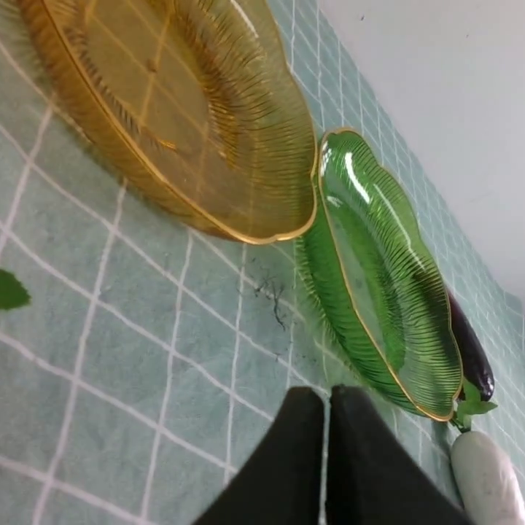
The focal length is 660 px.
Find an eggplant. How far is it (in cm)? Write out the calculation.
Location: (476, 367)
Opposite edges: (453, 294), (486, 400)
Apparent size = √((486 - 453)² + (400 - 294)²) = 111 px
Actual size ≈ 11.7 cm
Distance from the camera = focal length · actual size / apparent size = 660 · 11.7 / 111 = 69.6 cm
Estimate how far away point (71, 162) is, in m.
0.29
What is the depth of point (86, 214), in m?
0.29
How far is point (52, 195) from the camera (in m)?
0.28
